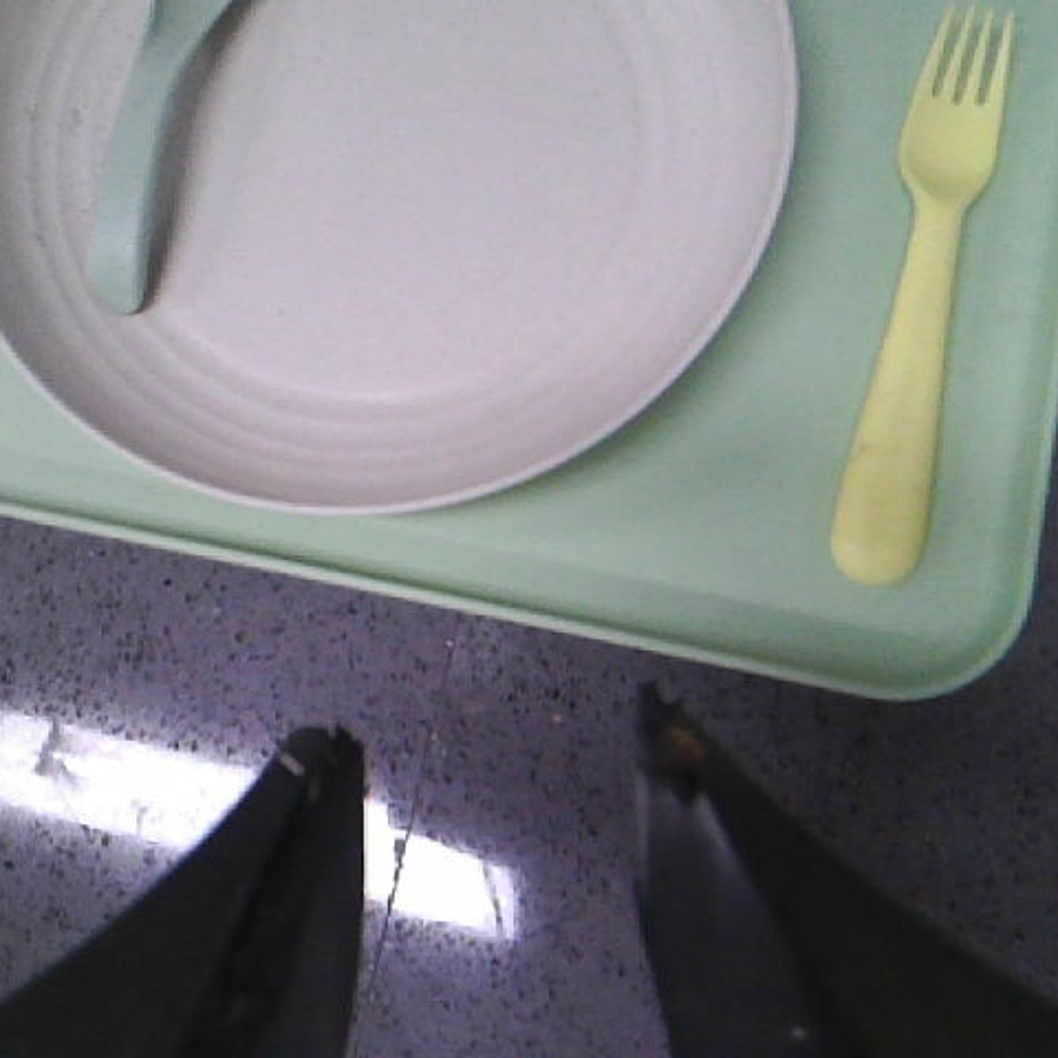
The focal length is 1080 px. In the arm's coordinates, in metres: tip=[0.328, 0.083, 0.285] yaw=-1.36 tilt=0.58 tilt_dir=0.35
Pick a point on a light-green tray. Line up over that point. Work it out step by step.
Light-green tray: pixel (677, 541)
Going straight down, the gripper lands at: (557, 762)
Offset right in the picture ≈ 0.035 m
Offset up in the picture ≈ 0.057 m
Picture right, in the arm's axes = (cos(yaw), sin(yaw)) = (cos(-1.36), sin(-1.36)) = (0.209, -0.978)
Picture up, in the arm's axes = (-sin(yaw), cos(yaw)) = (0.978, 0.209)
Move = offset right × picture right + offset up × picture up = 0.035 × (0.209, -0.978) + 0.057 × (0.978, 0.209) = (0.063, -0.022) m
New position = tip + move = (0.328, 0.083) + (0.063, -0.022) = (0.391, 0.061) m
Distance to move = √(0.063² + (-0.022)²) = 0.067 m
Lined up before moving (within 0.02 m)? 0.067 ≥ 0.02, so no
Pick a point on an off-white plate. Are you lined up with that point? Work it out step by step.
Off-white plate: pixel (470, 221)
Going straight down, the gripper lands at: (557, 762)
Offset right in the picture ≈ -0.018 m
Offset up in the picture ≈ 0.149 m
Picture right, in the arm's axes = (cos(yaw), sin(yaw)) = (cos(-1.36), sin(-1.36)) = (0.209, -0.978)
Picture up, in the arm's axes = (-sin(yaw), cos(yaw)) = (0.978, 0.209)
Move = offset right × picture right + offset up × picture up = -0.018 × (0.209, -0.978) + 0.149 × (0.978, 0.209) = (0.142, 0.049) m
New position = tip + move = (0.328, 0.083) + (0.142, 0.049) = (0.470, 0.132) m
Distance to move = √(0.142² + 0.049²) = 0.150 m
Lined up (within 0.02 m)? 0.150 ≥ 0.02, so no
